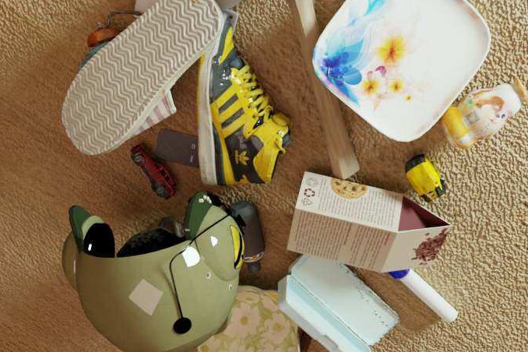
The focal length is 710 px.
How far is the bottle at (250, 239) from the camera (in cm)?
106.6
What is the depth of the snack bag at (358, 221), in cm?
99.1
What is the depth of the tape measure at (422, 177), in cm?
96.0
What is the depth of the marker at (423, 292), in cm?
106.5
